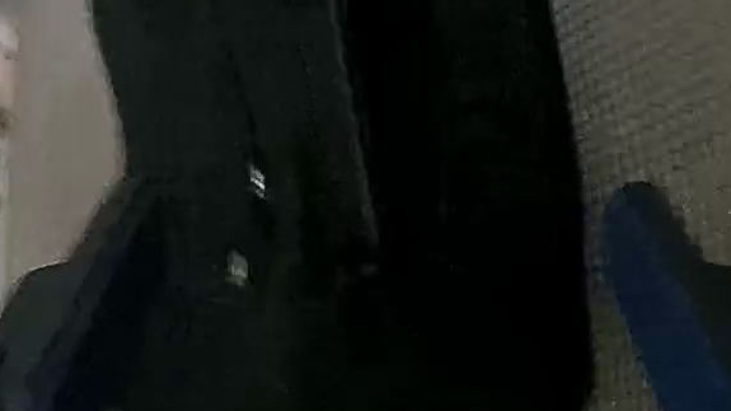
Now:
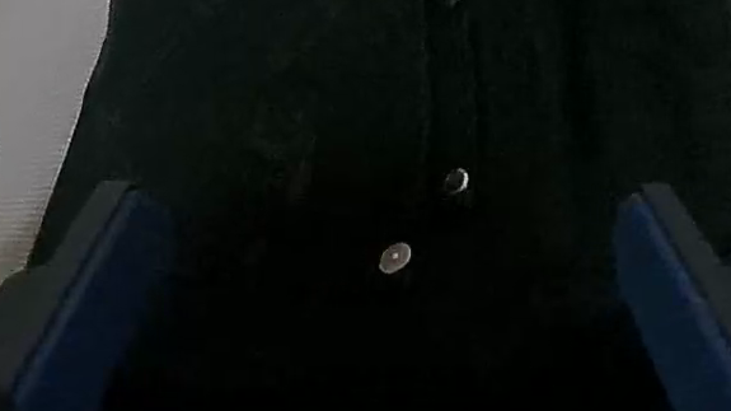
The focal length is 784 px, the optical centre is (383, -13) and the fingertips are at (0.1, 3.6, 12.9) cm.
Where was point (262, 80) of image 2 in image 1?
[210, 83]
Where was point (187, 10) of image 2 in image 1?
[143, 34]
